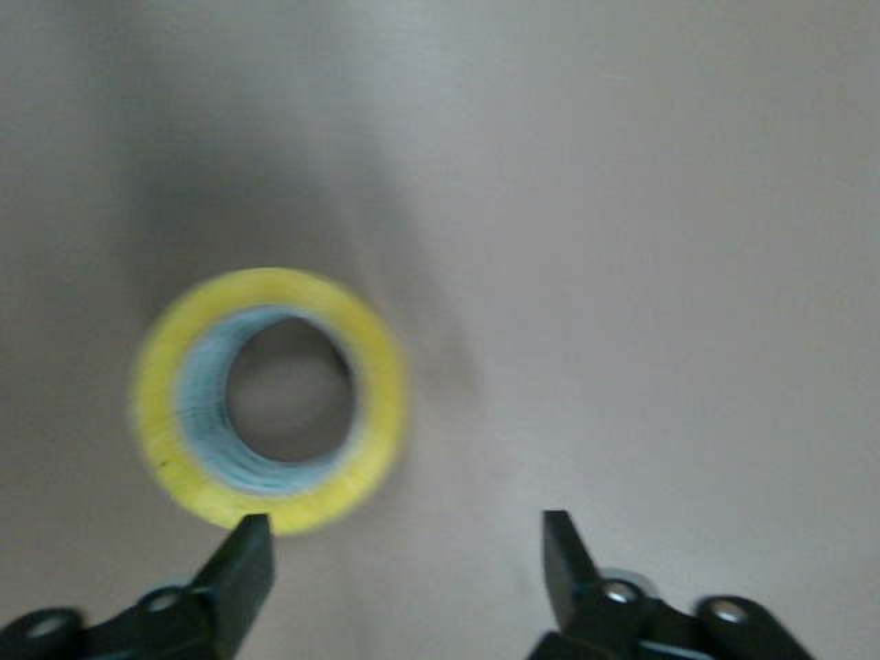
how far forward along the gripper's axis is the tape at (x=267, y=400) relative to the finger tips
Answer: ~99 mm
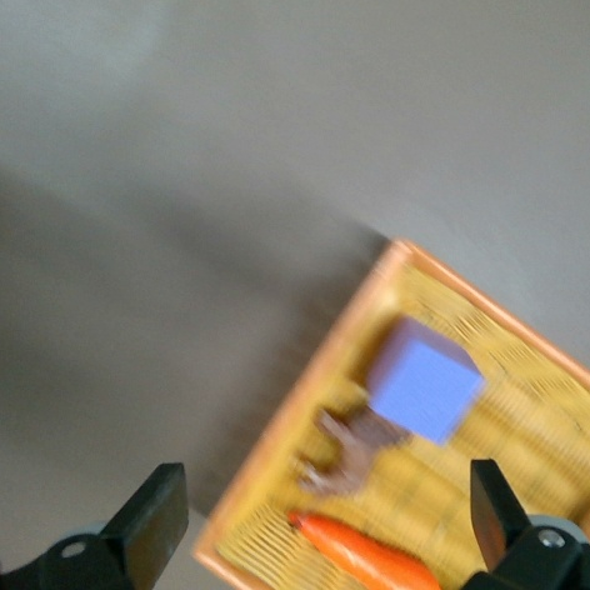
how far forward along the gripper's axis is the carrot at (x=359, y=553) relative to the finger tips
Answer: ~218 mm
